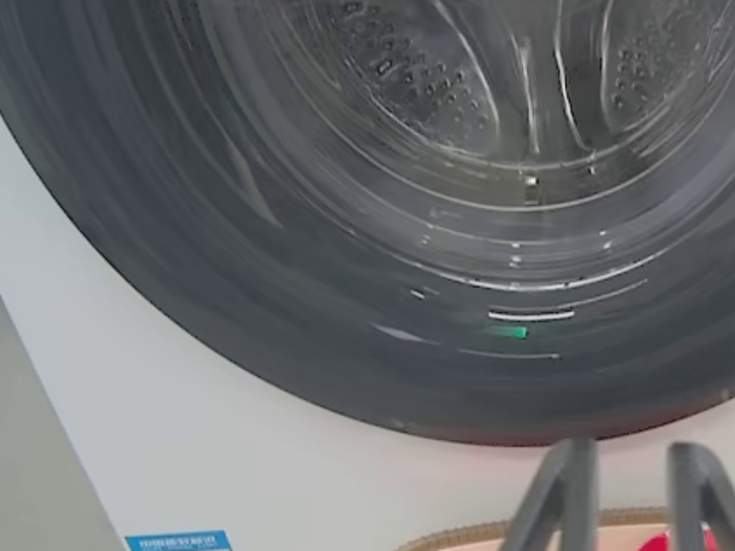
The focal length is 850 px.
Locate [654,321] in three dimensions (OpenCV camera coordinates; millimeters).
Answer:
(149, 25, 438)

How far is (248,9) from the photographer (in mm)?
458

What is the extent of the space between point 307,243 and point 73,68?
0.420 ft

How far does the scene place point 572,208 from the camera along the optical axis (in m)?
0.491

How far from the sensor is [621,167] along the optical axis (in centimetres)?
47.3

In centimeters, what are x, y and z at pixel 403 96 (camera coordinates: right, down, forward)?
(2.1, -9.7, 48.9)

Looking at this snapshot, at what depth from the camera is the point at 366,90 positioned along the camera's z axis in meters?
0.488

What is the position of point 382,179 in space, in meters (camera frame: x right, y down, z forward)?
(0.010, -0.053, 0.505)

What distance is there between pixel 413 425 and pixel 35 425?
2.016ft

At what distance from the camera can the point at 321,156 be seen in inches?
19.52

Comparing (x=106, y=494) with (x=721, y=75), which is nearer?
(x=721, y=75)

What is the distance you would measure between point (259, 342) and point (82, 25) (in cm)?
16.8

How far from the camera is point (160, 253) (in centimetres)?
47.2

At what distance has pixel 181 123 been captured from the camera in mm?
457

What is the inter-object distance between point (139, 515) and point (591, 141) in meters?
0.376

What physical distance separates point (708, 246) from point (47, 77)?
0.315 m

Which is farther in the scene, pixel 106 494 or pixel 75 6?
pixel 106 494

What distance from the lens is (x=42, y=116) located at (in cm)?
43.9

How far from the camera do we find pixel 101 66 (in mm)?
434

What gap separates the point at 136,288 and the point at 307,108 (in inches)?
4.96
